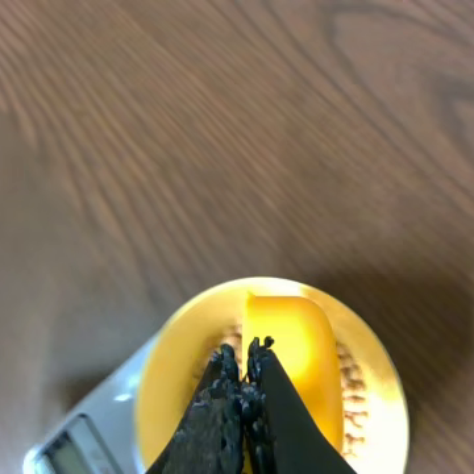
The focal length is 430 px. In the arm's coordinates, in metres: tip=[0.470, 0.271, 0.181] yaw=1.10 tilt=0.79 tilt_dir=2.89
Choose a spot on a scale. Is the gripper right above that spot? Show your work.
Scale: at (98, 443)
Where the gripper would land: (295, 387)
Offset right in the image ≈ -0.122 m
Offset up in the image ≈ -0.033 m
Image right, in the arm's axes = (cos(yaw), sin(yaw)) = (cos(1.10), sin(1.10)) = (0.454, 0.891)
Image up, in the arm's axes = (-sin(yaw), cos(yaw)) = (-0.891, 0.454)
Move = offset right × image right + offset up × image up = -0.122 × (0.454, 0.891) + (-0.033) × (-0.891, 0.454) = (-0.026, -0.124) m
Goal = tip + move = (0.470, 0.271) + (-0.026, -0.124) = (0.444, 0.147) m
Distance to move = √((-0.026)² + (-0.124)²) = 0.127 m
Lined up (within 0.02 m)? 0.127 ≥ 0.02, so no
